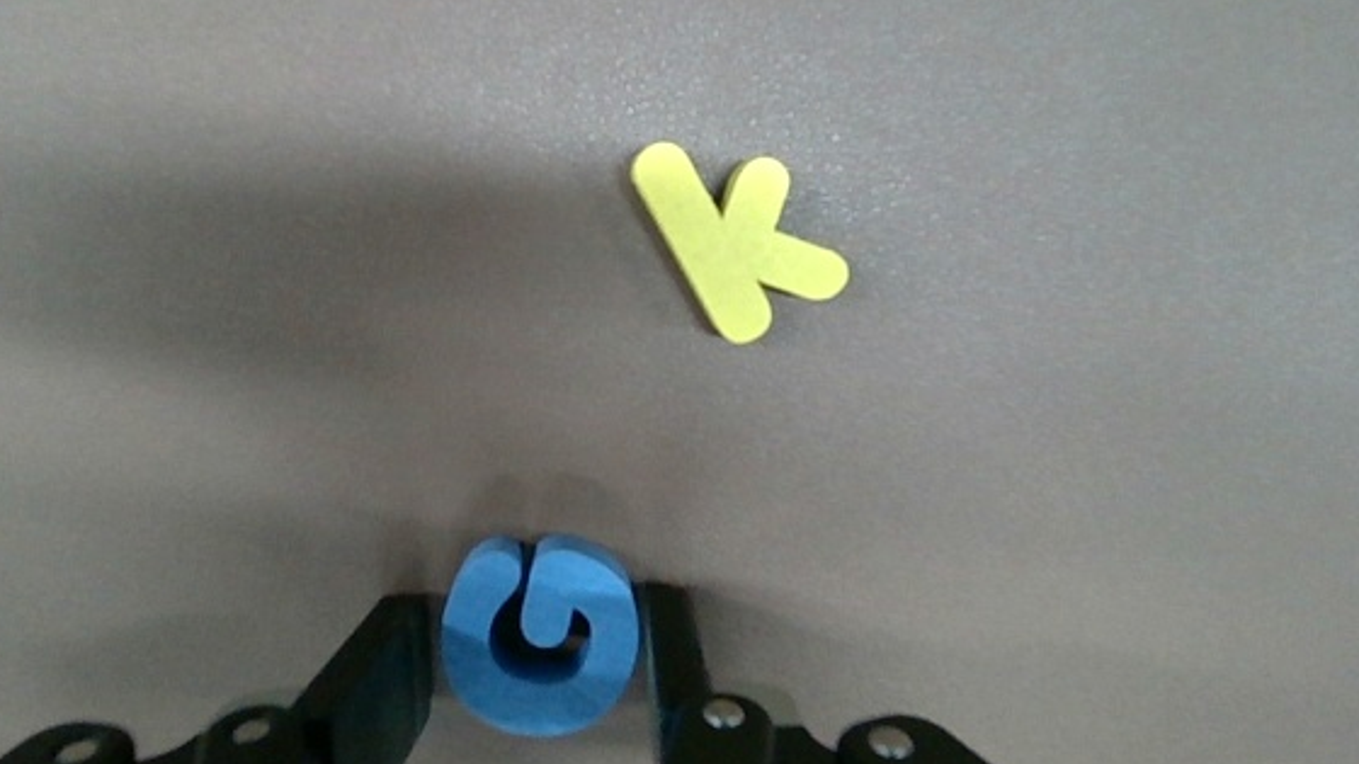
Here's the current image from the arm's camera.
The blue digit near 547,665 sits 151 millimeters from the camera.
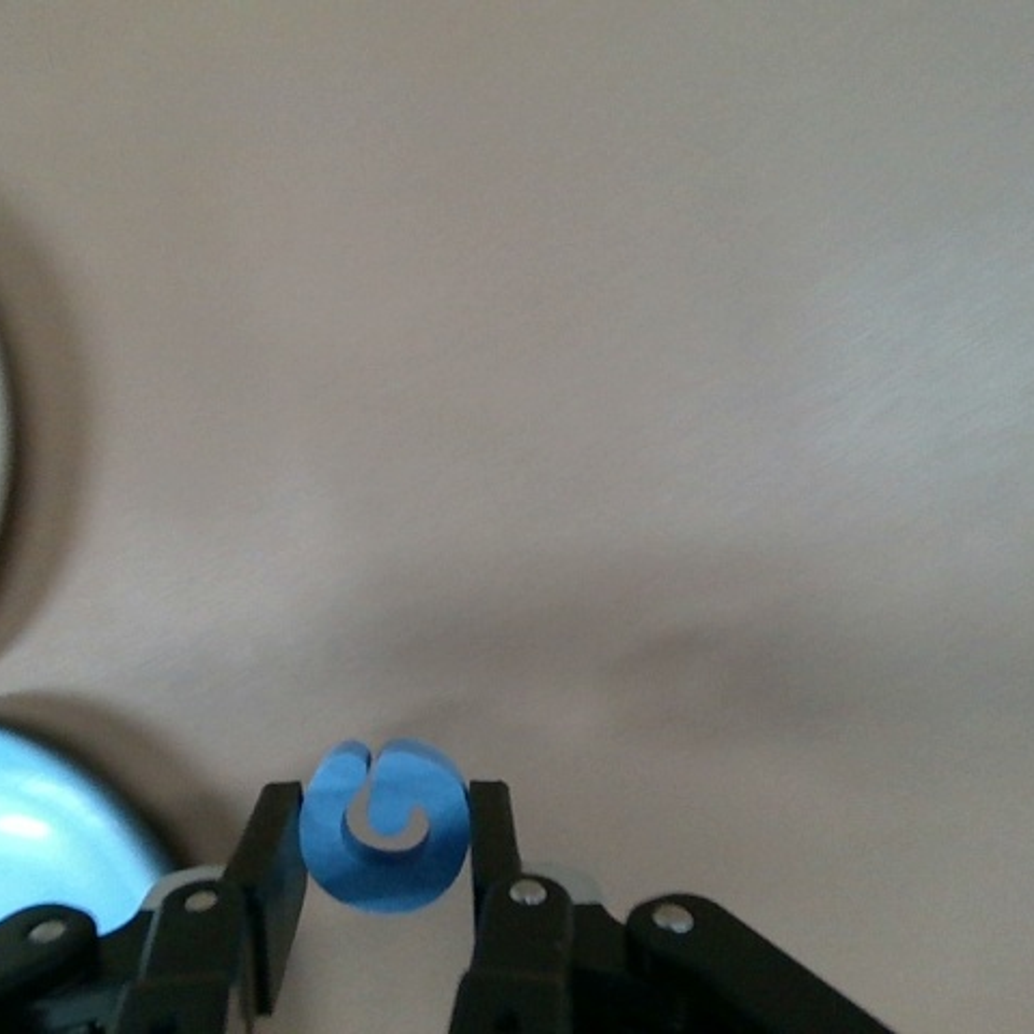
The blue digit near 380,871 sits 145 millimeters from the camera.
